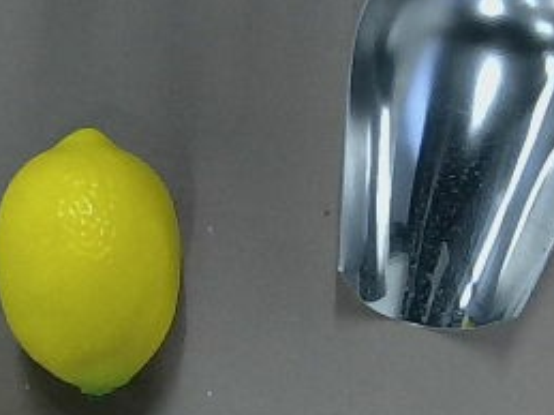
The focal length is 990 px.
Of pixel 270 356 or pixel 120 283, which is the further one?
pixel 270 356

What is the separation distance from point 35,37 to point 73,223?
0.340 feet

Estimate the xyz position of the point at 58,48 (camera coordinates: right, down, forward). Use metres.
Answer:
(-0.086, -0.063, 0.396)

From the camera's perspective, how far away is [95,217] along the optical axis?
33.0 cm

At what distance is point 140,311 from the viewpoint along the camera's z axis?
0.333 metres

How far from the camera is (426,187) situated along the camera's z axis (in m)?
0.363

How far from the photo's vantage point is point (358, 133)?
36.6 cm

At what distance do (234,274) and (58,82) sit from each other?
0.103 m

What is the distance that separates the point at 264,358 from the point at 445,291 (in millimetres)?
75

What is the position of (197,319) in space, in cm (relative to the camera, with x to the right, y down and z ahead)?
(-3.1, 4.4, 38.4)

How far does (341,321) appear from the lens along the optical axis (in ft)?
1.256

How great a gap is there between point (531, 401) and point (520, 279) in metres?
0.054

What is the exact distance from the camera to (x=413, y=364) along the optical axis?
0.381m

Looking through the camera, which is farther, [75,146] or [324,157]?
[324,157]

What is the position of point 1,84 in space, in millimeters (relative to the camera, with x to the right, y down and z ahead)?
(-109, -48, 395)

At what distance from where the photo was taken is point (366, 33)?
0.359m

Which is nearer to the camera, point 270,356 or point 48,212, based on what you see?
point 48,212

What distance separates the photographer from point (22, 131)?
0.393 metres

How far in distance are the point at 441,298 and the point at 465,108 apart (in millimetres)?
71

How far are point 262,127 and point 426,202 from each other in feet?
0.241

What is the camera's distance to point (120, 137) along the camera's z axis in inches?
15.42
